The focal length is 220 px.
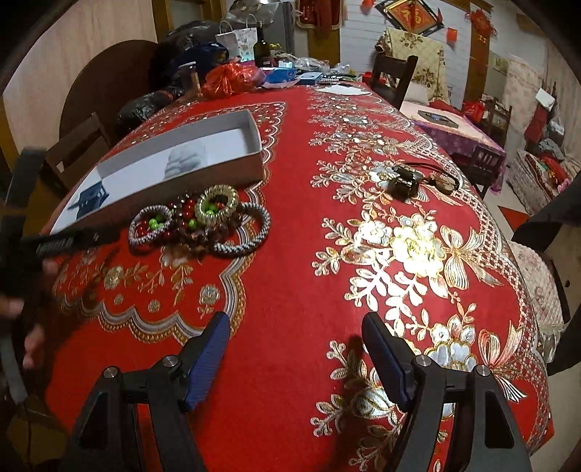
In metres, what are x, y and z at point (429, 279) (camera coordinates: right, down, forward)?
(0.102, 0.016, 0.145)

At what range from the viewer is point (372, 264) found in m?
0.157

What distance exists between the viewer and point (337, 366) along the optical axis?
4.56 inches

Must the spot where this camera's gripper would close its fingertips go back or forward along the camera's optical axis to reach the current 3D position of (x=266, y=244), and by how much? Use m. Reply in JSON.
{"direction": "forward", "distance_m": 0.046}

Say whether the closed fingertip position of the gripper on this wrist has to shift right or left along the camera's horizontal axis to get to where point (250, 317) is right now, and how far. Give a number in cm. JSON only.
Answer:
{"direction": "left", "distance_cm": 2.8}

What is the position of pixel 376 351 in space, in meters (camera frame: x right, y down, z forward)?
(0.040, 0.044, 0.095)

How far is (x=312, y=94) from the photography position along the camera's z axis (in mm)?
522

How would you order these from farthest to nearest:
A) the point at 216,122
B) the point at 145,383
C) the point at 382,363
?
1. the point at 216,122
2. the point at 382,363
3. the point at 145,383

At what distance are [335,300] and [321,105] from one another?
47.7 cm

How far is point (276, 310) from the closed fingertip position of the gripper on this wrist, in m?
0.016

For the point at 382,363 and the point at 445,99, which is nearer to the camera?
the point at 382,363

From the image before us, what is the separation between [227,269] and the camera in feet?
0.534

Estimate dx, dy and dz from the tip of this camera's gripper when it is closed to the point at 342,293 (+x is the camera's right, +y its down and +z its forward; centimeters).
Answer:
(3.2, -1.3, 1.5)

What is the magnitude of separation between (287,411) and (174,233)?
0.165 m

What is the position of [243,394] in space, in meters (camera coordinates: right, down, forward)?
(-0.028, 0.077, 0.109)

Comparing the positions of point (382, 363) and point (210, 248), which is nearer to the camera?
point (382, 363)

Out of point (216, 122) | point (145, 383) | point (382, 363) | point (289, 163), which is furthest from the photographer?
point (216, 122)

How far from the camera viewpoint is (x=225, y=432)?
9.4 centimetres

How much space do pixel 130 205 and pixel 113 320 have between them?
141 millimetres

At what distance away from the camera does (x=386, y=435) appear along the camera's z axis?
8.7cm

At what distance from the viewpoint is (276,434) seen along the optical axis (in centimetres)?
9.4

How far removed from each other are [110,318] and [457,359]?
0.869 feet

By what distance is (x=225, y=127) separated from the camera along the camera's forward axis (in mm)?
343

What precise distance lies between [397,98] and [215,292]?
0.772m

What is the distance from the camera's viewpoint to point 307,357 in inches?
4.77

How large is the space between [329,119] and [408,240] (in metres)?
0.306

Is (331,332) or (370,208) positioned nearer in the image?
(331,332)
